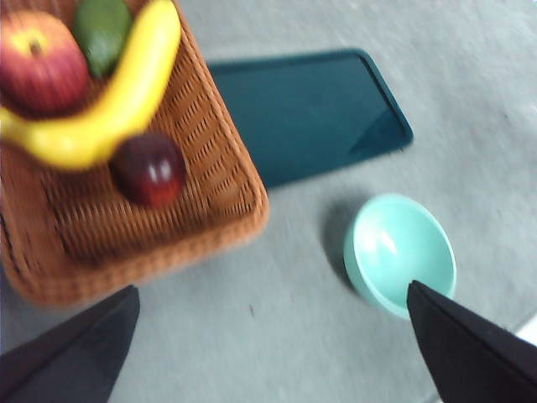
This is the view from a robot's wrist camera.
Say whether the arm needs to shift left or right to align with the wicker basket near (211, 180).
Should be left.
Say whether the arm needs to shift left or right to align with the banana.
Should be left.
Say whether the arm needs to shift left or right to align with the plum.
Should be left.
How far is the banana in front of your fingers, counting only the direction they point?
Around 9.5 inches to go.
Gripper-frame vertical error to the banana?
Offset is 1.7 inches up.
